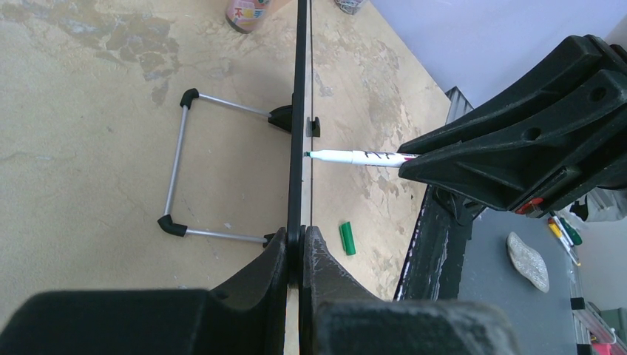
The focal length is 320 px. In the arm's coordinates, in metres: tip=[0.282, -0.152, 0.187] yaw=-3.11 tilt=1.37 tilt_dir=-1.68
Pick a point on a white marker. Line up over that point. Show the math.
White marker: pixel (349, 157)
Where the gripper would land: (194, 287)
Gap right in the image ≈ 0.049 m
Gap up in the image ≈ 0.069 m
Image right, in the arm's axes = (cos(yaw), sin(yaw)) = (cos(-3.11), sin(-3.11)) = (-1.000, -0.032)
Image up, in the arm's axes = (-sin(yaw), cos(yaw)) = (0.032, -1.000)
Move = gap right × image right + gap up × image up = 0.049 × (-1.000, -0.032) + 0.069 × (0.032, -1.000) = (-0.047, -0.071) m
New position = tip + move = (0.282, -0.152) + (-0.047, -0.071) = (0.235, -0.223) m
Length of the move = √((-0.047)² + (-0.071)²) = 0.085 m
Lined up to begin with (within 0.02 m)? 0.085 ≥ 0.02, so no
